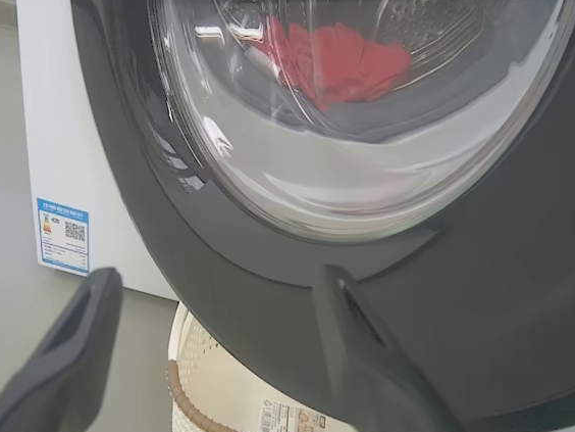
Distance of the spot at pixel column 75, row 175 from the lens? -> ~56.5cm
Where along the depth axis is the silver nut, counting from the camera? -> no silver nut in view
Where in the image can you see a blue label? -> column 62, row 236
